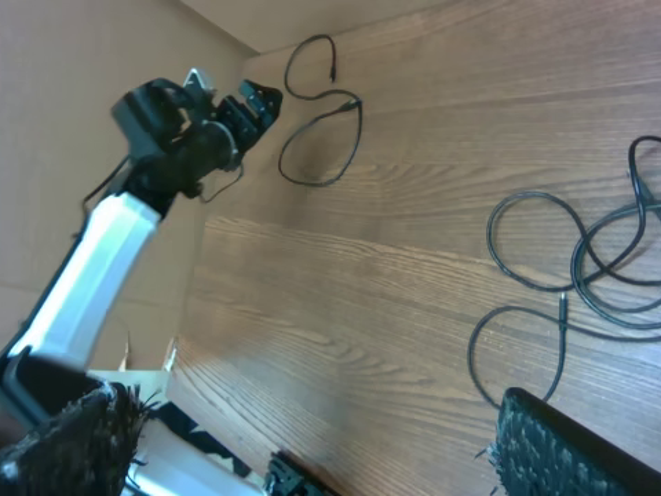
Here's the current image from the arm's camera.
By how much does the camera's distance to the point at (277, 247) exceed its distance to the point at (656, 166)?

Around 14.9in deeper.

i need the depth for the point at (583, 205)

Roughly 19.4in from the viewpoint.

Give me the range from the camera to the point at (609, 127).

Around 19.3in.

